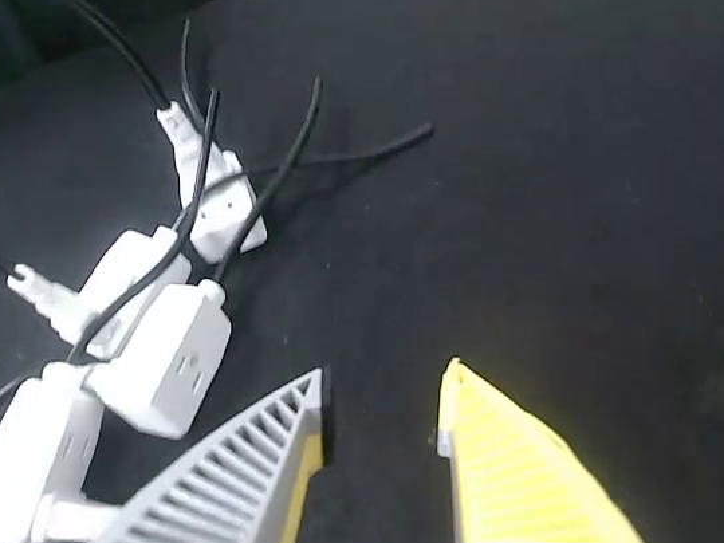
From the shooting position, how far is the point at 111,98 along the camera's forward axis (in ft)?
1.145

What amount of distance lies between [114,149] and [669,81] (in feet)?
0.894

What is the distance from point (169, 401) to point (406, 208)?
4.83 inches

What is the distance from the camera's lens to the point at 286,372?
0.730 feet

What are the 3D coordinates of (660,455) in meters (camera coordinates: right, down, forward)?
(0.090, 0.055, 0.185)

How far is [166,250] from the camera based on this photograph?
0.236 metres

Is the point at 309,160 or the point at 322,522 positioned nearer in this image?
the point at 322,522

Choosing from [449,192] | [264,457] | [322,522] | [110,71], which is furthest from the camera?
[110,71]

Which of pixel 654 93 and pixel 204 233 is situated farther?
pixel 654 93

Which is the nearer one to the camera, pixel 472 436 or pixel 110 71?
pixel 472 436

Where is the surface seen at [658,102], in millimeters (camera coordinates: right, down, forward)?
(131, -74, 271)

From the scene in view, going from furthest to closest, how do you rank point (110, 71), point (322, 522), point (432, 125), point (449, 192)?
1. point (110, 71)
2. point (432, 125)
3. point (449, 192)
4. point (322, 522)

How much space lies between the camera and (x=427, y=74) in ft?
1.020

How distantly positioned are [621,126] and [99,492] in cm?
25.1

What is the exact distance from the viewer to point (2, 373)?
0.245 metres

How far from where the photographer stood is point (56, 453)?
0.624 ft

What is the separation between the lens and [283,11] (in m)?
0.373

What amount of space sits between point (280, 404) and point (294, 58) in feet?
0.894

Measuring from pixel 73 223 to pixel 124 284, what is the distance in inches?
3.34

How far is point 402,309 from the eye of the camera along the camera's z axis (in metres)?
0.230

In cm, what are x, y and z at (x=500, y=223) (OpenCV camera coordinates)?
(5.6, -1.9, 24.6)

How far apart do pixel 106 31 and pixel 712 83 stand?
0.251m

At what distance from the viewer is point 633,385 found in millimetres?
198
